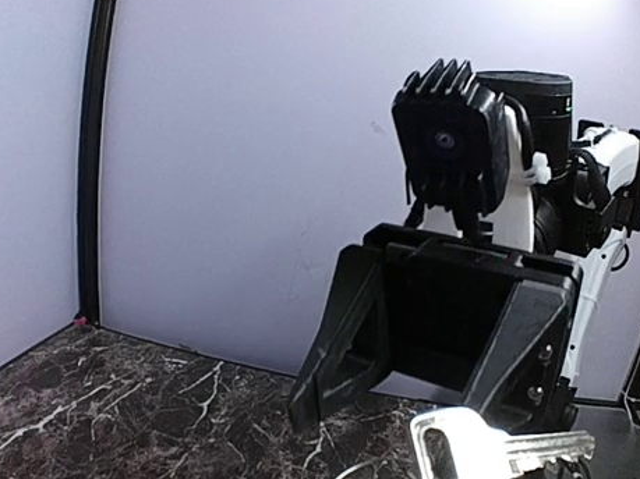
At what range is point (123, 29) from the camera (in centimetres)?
75.1

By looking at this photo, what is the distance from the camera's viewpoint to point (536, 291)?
16.2cm

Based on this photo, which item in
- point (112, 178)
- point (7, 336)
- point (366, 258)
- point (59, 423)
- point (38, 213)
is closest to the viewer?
point (366, 258)

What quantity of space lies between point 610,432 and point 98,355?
2.703ft

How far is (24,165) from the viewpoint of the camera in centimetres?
65.7

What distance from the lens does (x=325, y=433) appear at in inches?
23.28

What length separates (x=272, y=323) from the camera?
802 millimetres

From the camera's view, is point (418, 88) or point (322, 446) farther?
point (322, 446)

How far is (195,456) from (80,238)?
0.504 meters

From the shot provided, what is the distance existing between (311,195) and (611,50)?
52.0cm

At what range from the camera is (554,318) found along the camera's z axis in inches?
6.01

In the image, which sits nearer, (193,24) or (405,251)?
(405,251)

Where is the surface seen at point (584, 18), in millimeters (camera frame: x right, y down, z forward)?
(390, -336, 587)

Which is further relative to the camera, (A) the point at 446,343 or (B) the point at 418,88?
(A) the point at 446,343

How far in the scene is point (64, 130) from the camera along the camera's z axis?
2.427 ft

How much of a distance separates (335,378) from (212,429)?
1.479 ft

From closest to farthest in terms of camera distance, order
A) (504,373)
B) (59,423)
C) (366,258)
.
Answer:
(504,373) → (366,258) → (59,423)

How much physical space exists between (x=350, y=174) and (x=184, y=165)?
0.281 meters

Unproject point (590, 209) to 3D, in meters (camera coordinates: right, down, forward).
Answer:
(0.169, -0.020, 0.267)

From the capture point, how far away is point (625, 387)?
687mm

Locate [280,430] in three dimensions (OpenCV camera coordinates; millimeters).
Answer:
(-53, 248, 586)

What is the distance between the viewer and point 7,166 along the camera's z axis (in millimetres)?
620

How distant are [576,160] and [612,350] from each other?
0.575 meters
